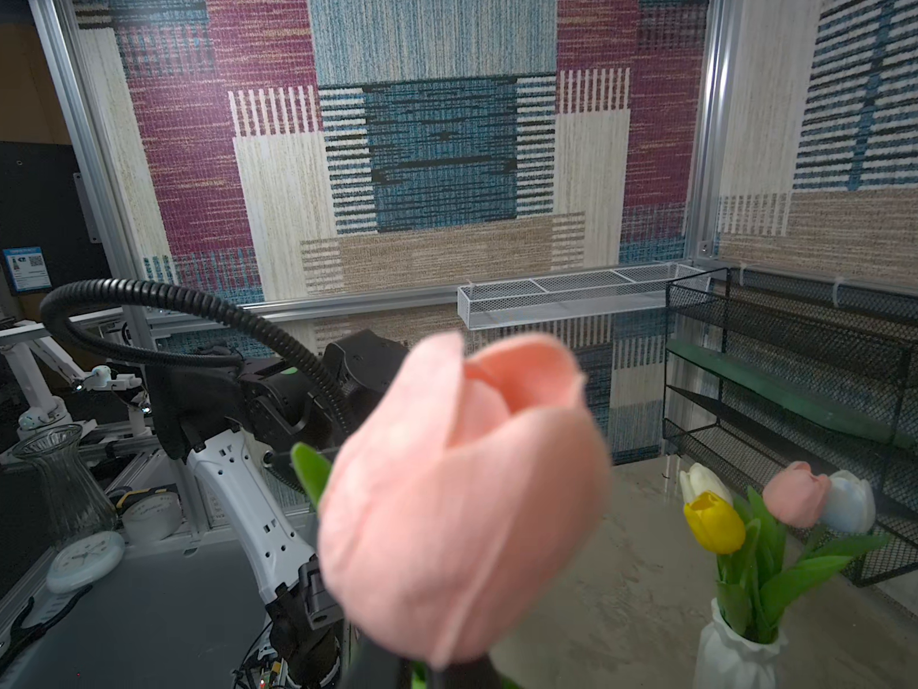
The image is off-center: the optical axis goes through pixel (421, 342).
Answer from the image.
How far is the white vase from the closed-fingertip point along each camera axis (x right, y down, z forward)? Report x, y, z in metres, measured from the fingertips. (0.275, 0.213, 0.243)
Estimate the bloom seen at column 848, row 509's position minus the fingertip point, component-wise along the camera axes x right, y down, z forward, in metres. (0.330, 0.072, 0.205)
